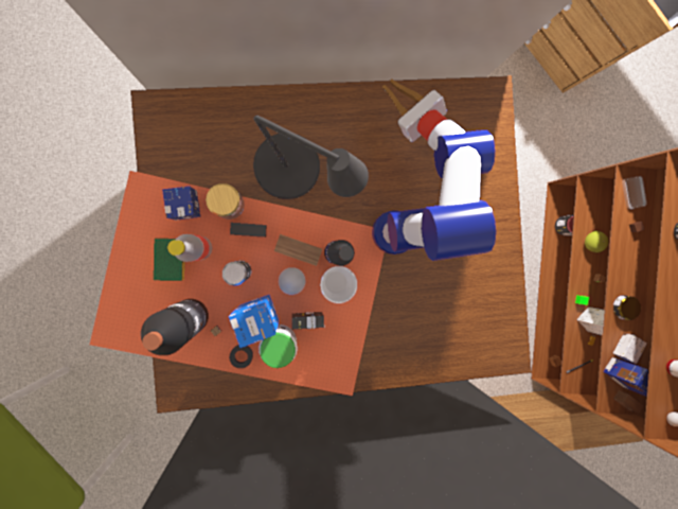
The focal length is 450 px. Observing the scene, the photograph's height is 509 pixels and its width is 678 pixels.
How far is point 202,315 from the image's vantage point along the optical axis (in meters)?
1.049

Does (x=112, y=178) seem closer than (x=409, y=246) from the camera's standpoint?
No

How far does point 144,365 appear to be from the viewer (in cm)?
186.4

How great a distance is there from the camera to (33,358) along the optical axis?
181.9cm

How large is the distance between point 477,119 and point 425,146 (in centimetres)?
15.9

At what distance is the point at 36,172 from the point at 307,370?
1.466 meters

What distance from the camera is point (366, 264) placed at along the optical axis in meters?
1.155

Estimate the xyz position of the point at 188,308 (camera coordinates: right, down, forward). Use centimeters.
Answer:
(-33.0, 11.7, 98.2)

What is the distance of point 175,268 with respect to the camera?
1.077 meters

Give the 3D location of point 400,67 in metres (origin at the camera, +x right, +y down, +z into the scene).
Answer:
(0.170, -0.514, 1.233)

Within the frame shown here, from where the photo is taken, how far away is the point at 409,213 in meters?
0.941

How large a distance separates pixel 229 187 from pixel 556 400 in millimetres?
1673

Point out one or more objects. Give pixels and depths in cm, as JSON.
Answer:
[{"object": "can", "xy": [225, 202], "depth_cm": 100.9}, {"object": "cup", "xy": [338, 284], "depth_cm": 114.4}, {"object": "ball", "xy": [291, 281], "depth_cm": 106.9}]

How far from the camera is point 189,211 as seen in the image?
1.029 m

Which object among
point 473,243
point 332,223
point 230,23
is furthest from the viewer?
point 332,223

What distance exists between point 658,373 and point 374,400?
0.889 meters

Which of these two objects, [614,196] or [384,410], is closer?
[384,410]

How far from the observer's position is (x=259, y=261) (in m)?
1.127
